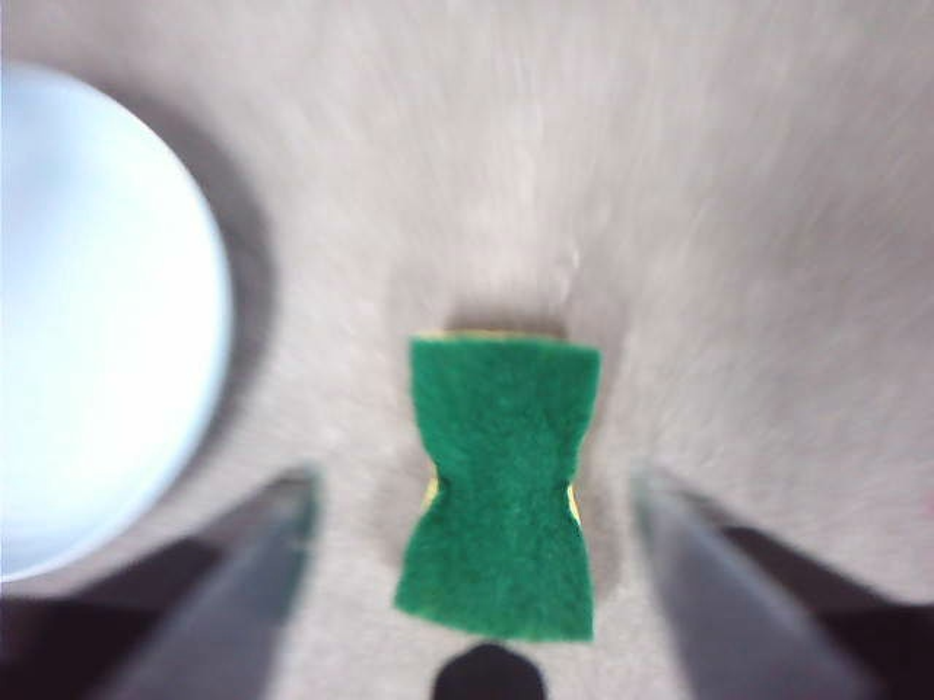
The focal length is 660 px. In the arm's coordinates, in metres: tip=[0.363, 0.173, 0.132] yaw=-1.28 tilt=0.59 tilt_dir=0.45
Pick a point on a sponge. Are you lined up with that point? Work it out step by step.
Sponge: pixel (504, 483)
Spot straight below the gripper: (501, 480)
Error right in the picture ~ 0.001 m
Error up in the picture ~ -0.001 m
Picture right, in the arm's axes = (cos(yaw), sin(yaw)) = (cos(-1.28), sin(-1.28)) = (0.287, -0.958)
Picture up, in the arm's axes = (-sin(yaw), cos(yaw)) = (0.958, 0.287)
Move = error right * picture right + error up * picture up = 0.001 * (0.287, -0.958) + (-0.001) * (0.958, 0.287) = (-0.001, -0.001) m
Goal = tip + move = (0.363, 0.173) + (-0.001, -0.001) = (0.362, 0.172) m
Distance to move = sqrt((-0.001)**2 + (-0.001)**2) = 0.001 m
Lined up (within 0.02 m)? 0.001 < 0.02, so yes
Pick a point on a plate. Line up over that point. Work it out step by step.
Plate: pixel (88, 323)
Spot straight below the gripper: (501, 480)
Error right in the picture ~ -0.172 m
Error up in the picture ~ 0.061 m
Picture right, in the arm's axes = (cos(yaw), sin(yaw)) = (cos(-1.28), sin(-1.28)) = (0.287, -0.958)
Picture up, in the arm's axes = (-sin(yaw), cos(yaw)) = (0.958, 0.287)
Move = error right * picture right + error up * picture up = -0.172 * (0.287, -0.958) + 0.061 * (0.958, 0.287) = (0.009, 0.182) m
Goal = tip + move = (0.363, 0.173) + (0.009, 0.182) = (0.372, 0.355) m
Distance to move = sqrt(0.009**2 + 0.182**2) = 0.182 m
Lined up before moving (within 0.02 m)? 0.182 >= 0.02, so no
